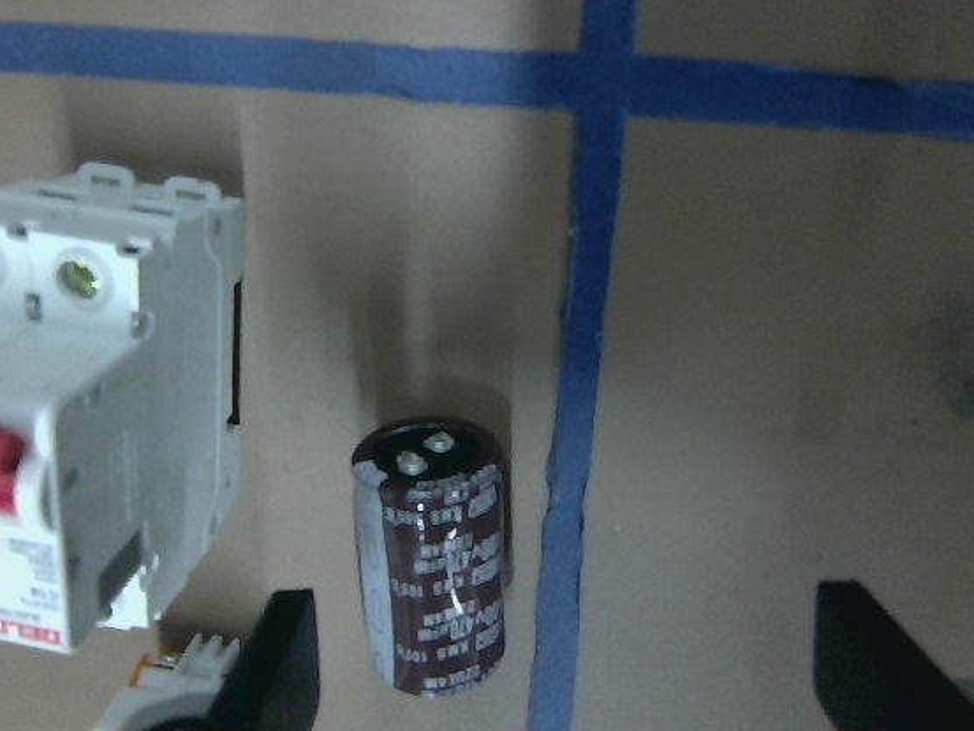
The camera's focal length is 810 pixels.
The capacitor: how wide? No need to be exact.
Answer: ~31 millimeters.
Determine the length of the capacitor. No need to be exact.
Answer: ~57 millimeters.
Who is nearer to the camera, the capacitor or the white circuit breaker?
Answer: The white circuit breaker.
